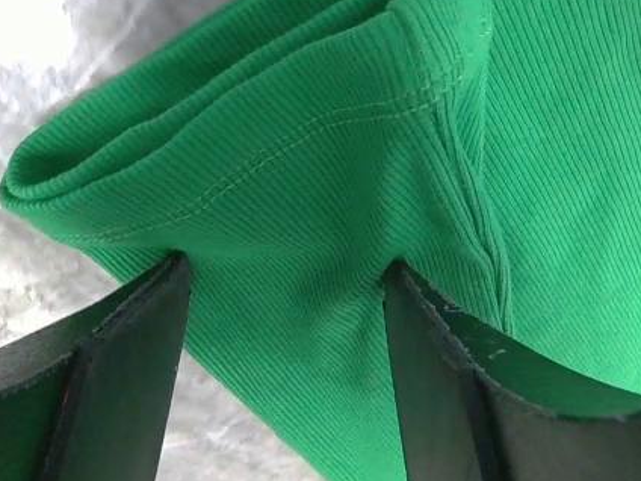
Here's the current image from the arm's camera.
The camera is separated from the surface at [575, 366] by 8 inches.
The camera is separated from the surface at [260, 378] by 7 inches.
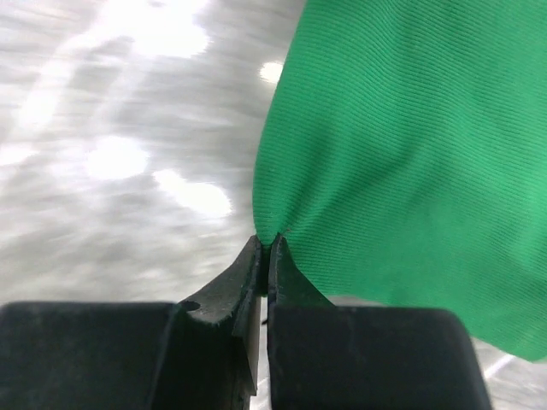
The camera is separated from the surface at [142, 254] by 7 inches.
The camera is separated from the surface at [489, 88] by 6 inches.
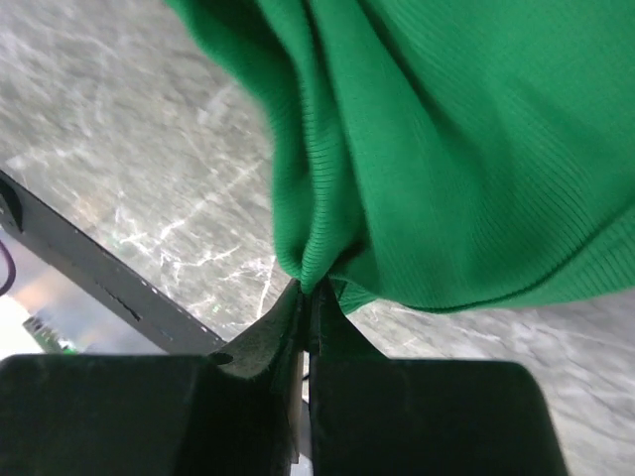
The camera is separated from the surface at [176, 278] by 11 inches.
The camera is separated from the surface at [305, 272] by 5 inches.
